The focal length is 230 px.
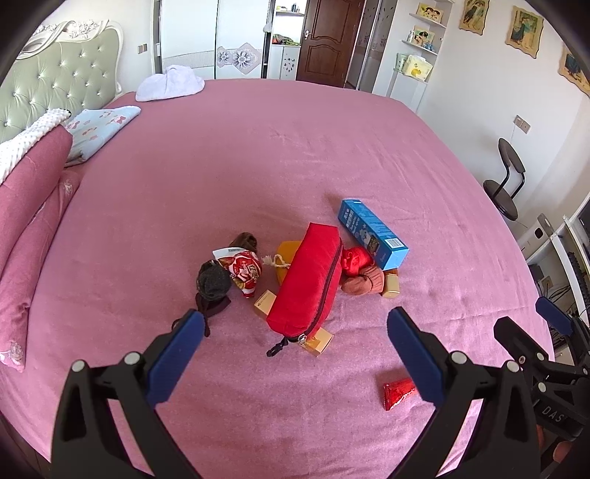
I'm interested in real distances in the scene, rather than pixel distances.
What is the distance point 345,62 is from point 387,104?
274.0 cm

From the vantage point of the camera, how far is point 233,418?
252 mm

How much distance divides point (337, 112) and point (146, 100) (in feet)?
3.495

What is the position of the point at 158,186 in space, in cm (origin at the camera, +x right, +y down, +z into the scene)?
(-36.0, -16.0, 50.0)

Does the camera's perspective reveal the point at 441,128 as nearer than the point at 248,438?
No

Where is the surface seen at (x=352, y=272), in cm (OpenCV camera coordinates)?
(9.9, 4.3, 38.6)

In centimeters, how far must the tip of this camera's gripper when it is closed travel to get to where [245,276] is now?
22.7

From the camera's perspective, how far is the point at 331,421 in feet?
0.854

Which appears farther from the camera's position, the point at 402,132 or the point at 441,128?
the point at 441,128

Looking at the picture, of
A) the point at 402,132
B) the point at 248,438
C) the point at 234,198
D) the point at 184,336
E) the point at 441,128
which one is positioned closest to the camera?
the point at 184,336

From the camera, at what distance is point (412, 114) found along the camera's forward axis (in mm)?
1155

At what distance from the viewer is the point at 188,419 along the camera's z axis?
238mm

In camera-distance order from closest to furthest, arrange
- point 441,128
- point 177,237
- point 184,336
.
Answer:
point 184,336 < point 177,237 < point 441,128

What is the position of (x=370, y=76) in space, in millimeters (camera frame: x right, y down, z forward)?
(1025, -2346, 2322)

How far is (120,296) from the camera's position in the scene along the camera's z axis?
13.08 inches

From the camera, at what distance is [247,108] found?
81.4 centimetres

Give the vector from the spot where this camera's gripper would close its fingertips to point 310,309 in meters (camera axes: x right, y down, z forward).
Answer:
(0.019, 0.046, 0.157)

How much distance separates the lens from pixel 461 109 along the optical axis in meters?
1.503

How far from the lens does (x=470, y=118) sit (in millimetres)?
1428

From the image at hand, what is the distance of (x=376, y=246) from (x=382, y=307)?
0.112 m

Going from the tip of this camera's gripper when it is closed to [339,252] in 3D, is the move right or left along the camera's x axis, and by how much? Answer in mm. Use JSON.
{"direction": "right", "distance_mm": 74}

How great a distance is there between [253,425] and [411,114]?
1.637m

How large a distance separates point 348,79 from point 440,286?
3978 mm

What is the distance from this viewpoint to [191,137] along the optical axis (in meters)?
0.646

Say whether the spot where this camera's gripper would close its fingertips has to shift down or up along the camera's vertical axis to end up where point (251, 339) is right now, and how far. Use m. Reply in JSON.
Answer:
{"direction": "down", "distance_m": 0.109}

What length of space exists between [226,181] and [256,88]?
0.870 m

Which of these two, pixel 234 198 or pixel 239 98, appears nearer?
pixel 234 198
